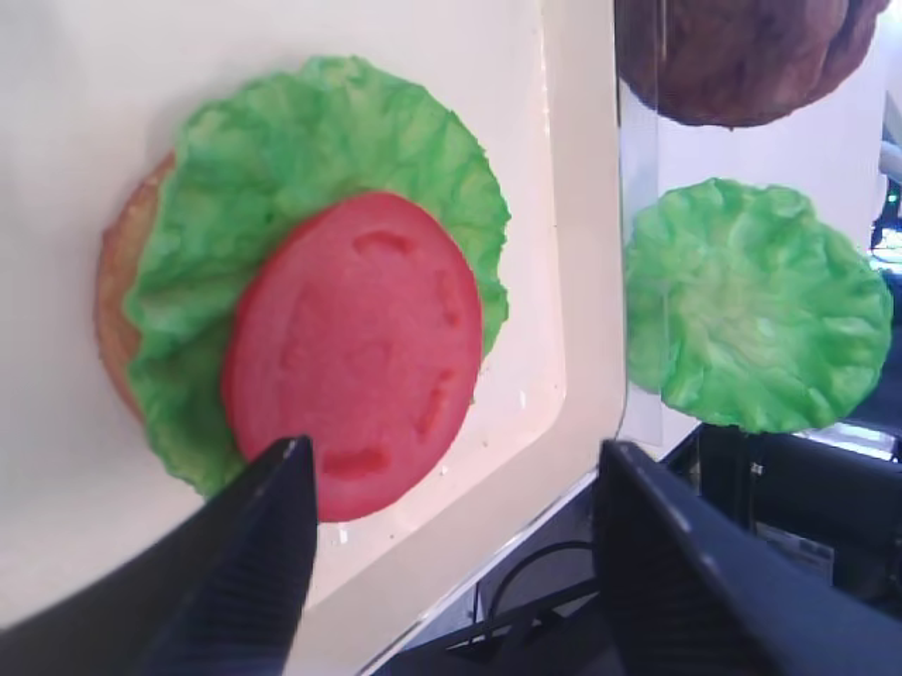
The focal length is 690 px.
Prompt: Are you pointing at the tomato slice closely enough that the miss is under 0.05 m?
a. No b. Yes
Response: b. Yes

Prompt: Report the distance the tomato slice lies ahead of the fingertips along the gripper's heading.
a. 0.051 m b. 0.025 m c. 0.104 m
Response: a. 0.051 m

